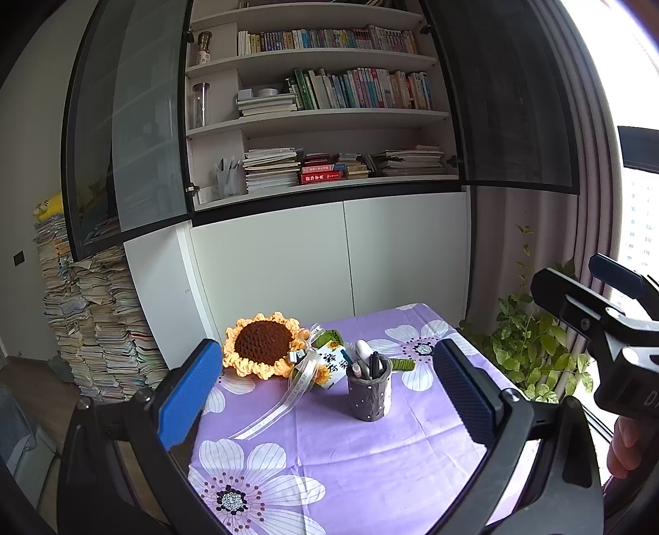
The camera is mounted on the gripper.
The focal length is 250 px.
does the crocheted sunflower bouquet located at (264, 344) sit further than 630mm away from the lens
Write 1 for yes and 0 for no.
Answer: 0
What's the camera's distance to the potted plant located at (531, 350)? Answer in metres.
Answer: About 0.569m from the camera.
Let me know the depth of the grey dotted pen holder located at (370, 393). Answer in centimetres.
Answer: About 34.2cm.
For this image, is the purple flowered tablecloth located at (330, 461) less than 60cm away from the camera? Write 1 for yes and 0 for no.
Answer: 1
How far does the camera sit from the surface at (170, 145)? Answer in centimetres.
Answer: It's 60.9cm away.
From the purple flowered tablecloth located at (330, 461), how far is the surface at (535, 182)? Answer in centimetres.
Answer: Roughly 87.7cm.
